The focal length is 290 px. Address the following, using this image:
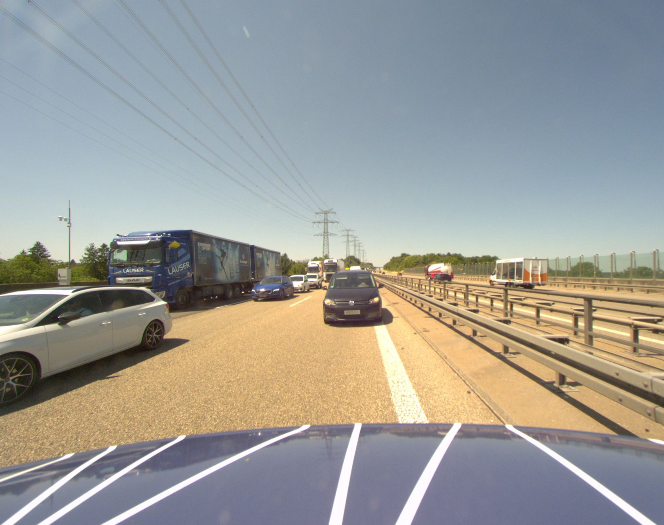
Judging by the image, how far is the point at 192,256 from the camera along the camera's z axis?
15577mm

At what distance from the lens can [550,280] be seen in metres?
23.3

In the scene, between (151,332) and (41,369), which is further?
(151,332)

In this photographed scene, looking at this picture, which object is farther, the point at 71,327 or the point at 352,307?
the point at 352,307

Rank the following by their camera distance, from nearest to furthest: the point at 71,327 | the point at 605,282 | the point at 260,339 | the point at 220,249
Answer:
the point at 71,327 → the point at 260,339 → the point at 220,249 → the point at 605,282

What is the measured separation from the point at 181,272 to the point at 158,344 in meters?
8.68

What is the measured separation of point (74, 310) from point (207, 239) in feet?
40.7

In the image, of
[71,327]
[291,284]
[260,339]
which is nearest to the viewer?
[71,327]

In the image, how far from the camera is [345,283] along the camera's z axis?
31.6ft

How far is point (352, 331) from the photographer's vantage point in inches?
321

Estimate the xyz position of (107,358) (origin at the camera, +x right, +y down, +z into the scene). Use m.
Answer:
(-3.88, 1.70, 5.46)

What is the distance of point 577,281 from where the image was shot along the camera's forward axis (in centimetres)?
2982

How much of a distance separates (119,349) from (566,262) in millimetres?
29580

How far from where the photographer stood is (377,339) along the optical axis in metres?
7.13

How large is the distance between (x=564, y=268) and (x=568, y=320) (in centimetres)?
2292

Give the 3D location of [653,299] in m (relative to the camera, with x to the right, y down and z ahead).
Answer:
(21.54, 2.47, 17.63)

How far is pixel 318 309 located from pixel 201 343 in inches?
265

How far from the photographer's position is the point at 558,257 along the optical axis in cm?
2328

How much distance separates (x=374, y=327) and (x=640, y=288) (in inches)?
1061

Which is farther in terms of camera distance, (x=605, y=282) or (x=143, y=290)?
(x=605, y=282)

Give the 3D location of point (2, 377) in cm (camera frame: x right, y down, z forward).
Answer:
(-406, 143, 398)

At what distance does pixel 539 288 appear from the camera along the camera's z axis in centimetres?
2594

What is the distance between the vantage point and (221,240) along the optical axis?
18522 mm
